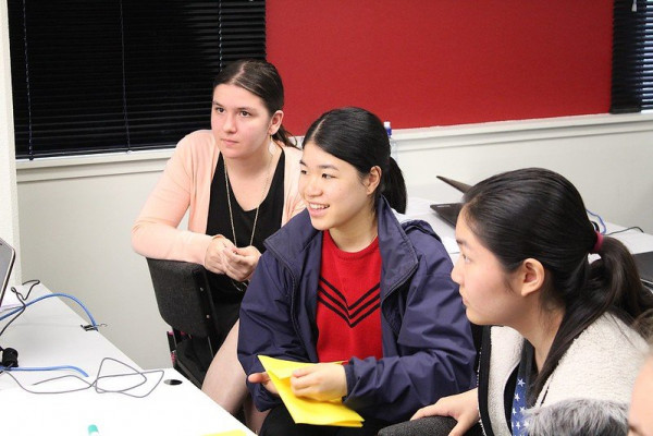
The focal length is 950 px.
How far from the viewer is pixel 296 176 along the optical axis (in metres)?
2.99

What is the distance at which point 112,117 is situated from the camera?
3.79 m

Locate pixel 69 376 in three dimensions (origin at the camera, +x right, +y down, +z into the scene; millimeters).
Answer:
(-574, 353, 2131)

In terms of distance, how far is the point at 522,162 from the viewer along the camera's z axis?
14.9 ft

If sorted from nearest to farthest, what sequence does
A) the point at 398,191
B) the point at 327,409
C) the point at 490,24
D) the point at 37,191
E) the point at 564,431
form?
the point at 564,431, the point at 327,409, the point at 398,191, the point at 37,191, the point at 490,24

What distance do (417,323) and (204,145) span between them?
1.08 metres

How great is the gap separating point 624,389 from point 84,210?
2.60 m

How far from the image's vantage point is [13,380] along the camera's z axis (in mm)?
2150

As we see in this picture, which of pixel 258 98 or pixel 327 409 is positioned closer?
pixel 327 409

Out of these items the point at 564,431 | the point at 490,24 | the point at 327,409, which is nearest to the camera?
the point at 564,431

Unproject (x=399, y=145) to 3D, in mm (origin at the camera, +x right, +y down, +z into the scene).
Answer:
(326, -322, 4242)

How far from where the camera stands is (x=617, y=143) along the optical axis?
4.69m

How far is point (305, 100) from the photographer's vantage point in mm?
4086

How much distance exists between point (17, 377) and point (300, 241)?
29.6 inches

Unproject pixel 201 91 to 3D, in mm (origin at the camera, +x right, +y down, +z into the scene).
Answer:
(-509, -518, 3902)

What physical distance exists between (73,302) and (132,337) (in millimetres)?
295

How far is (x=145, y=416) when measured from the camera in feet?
6.20

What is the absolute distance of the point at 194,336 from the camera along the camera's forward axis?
2910mm

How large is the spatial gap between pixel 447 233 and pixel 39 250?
5.24ft

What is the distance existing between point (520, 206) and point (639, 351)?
1.09 feet

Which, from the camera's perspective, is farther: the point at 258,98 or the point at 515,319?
the point at 258,98

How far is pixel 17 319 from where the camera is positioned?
8.41ft

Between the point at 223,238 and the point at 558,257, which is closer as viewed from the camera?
the point at 558,257
